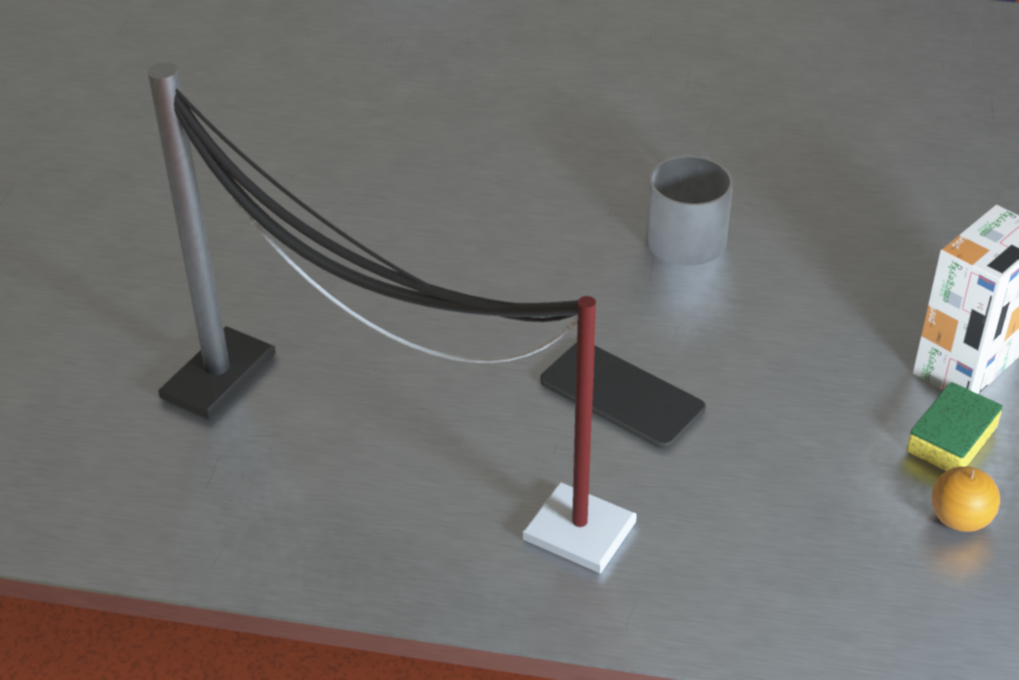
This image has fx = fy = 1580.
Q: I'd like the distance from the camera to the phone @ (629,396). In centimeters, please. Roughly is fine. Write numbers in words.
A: one hundred sixty centimetres
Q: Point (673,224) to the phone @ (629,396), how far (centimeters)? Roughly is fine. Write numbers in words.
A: twenty-three centimetres
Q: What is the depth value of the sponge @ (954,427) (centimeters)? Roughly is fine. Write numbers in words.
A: one hundred fifty-three centimetres
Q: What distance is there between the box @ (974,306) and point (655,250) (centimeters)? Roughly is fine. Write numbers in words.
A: thirty-eight centimetres
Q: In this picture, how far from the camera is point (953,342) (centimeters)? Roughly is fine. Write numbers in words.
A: one hundred fifty-seven centimetres
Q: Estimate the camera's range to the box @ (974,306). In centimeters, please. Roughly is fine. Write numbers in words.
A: one hundred fifty-two centimetres
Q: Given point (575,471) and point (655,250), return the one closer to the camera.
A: point (575,471)
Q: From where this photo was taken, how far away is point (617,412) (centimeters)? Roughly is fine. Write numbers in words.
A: one hundred fifty-eight centimetres
